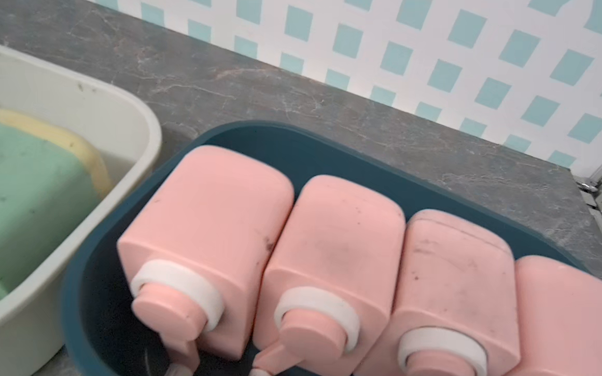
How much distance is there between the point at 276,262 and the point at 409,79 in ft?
1.184

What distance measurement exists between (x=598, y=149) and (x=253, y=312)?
1.590 feet

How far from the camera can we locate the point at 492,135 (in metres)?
0.440

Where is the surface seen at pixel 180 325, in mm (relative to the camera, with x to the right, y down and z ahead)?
(-44, 48, 127)

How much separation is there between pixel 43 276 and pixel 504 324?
0.179 metres

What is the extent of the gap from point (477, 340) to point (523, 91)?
37.3 centimetres

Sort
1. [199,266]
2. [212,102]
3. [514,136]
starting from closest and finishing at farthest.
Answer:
[199,266] → [212,102] → [514,136]

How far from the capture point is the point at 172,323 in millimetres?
128

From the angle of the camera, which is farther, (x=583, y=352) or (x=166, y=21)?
(x=166, y=21)

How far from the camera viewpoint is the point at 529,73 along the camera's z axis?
0.393 metres

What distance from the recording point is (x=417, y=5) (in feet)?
1.276

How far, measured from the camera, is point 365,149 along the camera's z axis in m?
0.351

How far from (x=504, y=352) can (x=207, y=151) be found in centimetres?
15.3

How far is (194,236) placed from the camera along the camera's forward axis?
137mm

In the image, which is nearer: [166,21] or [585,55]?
[585,55]

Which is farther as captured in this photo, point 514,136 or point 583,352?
point 514,136

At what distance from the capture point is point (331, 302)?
0.422ft

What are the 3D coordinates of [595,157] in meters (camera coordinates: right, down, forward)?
(0.375, -0.035, 0.423)

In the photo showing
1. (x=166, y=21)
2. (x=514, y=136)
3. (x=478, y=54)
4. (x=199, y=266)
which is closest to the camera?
(x=199, y=266)

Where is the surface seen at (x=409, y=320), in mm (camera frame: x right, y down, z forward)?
(44, 50, 134)

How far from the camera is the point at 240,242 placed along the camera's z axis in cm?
14.0

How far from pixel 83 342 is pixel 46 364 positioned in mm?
71

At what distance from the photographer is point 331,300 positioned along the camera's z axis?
12.9 cm
